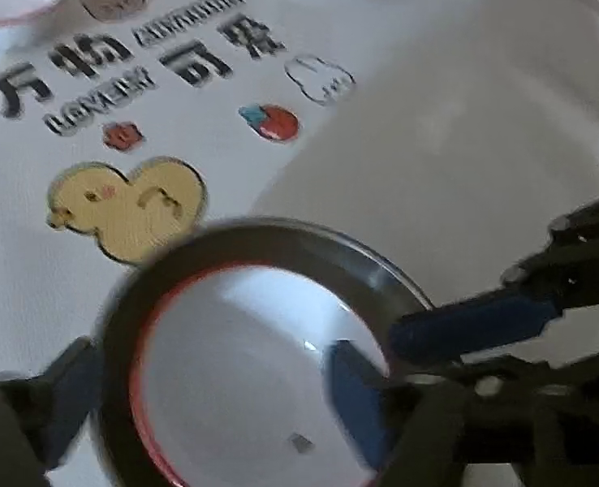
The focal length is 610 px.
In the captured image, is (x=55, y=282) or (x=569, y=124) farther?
(x=569, y=124)

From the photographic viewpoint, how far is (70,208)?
25.3 cm

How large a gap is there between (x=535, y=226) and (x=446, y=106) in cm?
9.6

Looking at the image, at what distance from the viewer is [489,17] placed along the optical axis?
46.4 cm

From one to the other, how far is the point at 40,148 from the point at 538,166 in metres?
0.295

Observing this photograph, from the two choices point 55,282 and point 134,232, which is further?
point 134,232

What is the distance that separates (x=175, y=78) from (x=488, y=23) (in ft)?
0.913

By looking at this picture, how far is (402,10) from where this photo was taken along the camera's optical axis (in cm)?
42.7

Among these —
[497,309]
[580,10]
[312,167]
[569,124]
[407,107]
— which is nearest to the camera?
[497,309]

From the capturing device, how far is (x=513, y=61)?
0.435 metres

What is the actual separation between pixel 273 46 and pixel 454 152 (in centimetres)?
12.7

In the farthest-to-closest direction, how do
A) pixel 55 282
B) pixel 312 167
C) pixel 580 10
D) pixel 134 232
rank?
pixel 580 10, pixel 312 167, pixel 134 232, pixel 55 282

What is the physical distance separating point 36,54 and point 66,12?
0.044m

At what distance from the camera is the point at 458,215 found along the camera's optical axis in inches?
12.73

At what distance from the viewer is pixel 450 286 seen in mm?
293

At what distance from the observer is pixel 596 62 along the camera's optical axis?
0.486 metres

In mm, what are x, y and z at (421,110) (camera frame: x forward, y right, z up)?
(364, 77, 80)

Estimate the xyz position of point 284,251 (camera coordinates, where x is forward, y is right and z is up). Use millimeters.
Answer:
(208, -5, -3)

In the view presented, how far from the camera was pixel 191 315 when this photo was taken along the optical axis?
0.193 m

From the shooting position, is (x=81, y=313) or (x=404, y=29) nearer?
(x=81, y=313)

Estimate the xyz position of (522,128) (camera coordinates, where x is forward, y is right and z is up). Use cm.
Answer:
(38.8, 15.3, 7.5)

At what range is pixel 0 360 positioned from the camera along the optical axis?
20.5cm
